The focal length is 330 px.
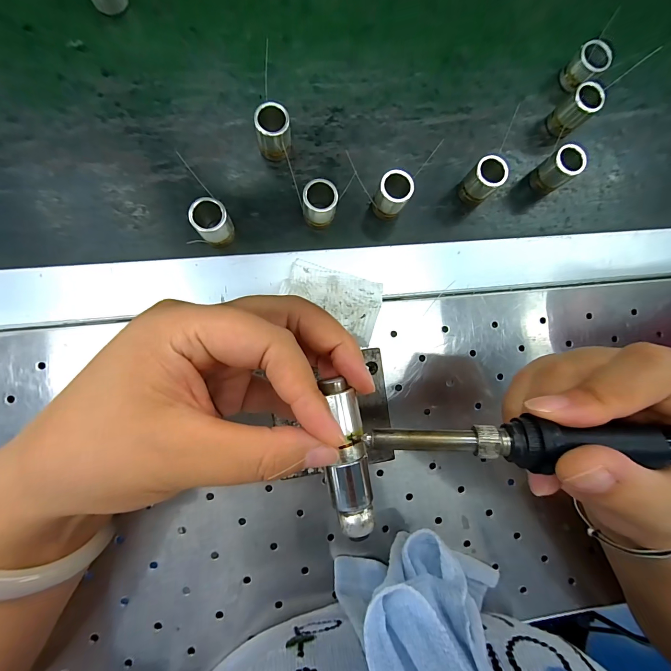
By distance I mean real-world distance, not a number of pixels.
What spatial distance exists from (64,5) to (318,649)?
1.452 ft

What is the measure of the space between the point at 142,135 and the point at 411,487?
0.328 m

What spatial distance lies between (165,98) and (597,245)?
0.515m

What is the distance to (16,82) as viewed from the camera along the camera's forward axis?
233 millimetres

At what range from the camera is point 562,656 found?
15.3 cm

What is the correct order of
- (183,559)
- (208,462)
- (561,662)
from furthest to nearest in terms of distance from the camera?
(183,559)
(561,662)
(208,462)

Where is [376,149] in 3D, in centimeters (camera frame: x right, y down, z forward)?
(3.2, -14.4, 25.6)

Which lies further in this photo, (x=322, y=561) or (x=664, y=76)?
(x=664, y=76)

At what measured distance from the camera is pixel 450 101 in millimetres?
263

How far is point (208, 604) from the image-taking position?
22.5 centimetres

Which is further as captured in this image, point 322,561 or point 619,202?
point 619,202

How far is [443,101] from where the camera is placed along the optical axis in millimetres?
262

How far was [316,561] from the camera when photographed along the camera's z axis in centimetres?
23.3

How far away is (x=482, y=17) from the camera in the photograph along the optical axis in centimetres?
27.2

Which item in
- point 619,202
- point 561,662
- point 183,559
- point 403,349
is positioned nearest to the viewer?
point 561,662

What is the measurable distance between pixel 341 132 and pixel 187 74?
121 millimetres

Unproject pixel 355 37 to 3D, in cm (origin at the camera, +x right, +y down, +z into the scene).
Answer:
(1.6, -23.3, 25.8)

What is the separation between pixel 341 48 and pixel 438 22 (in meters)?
0.084

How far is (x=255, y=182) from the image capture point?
9.65 inches

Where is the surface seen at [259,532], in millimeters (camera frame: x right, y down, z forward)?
(-53, 138, 230)

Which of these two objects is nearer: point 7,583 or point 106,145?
point 7,583

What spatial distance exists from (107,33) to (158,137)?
8.6cm

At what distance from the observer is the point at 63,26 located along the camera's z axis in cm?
23.9
